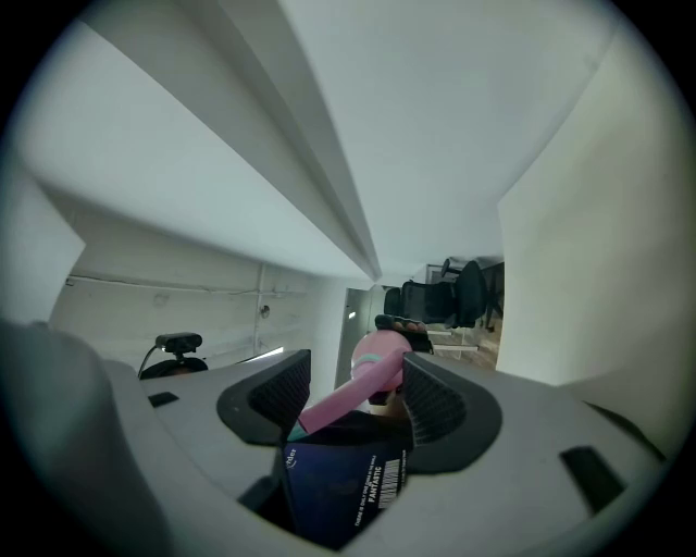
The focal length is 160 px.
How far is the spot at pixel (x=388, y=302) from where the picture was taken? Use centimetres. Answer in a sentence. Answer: Looking through the camera, the spot at pixel (x=388, y=302) is about 173.2 cm away.
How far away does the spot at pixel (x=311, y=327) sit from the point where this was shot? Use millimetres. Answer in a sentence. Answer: Measured from the camera, the spot at pixel (x=311, y=327) is 3705 mm away.
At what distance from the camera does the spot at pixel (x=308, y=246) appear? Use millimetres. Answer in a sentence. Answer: Seen from the camera, the spot at pixel (x=308, y=246) lies at a depth of 1038 mm.
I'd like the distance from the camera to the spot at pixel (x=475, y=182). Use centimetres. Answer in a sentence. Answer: From the viewpoint of this photo, the spot at pixel (x=475, y=182) is 45.0 cm away.
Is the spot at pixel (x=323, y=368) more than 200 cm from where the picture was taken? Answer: Yes
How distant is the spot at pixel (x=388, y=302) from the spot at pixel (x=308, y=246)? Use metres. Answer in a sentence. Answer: Measured in 3D, the distance from the spot at pixel (x=308, y=246) to the spot at pixel (x=388, y=302) is 1.096 m.
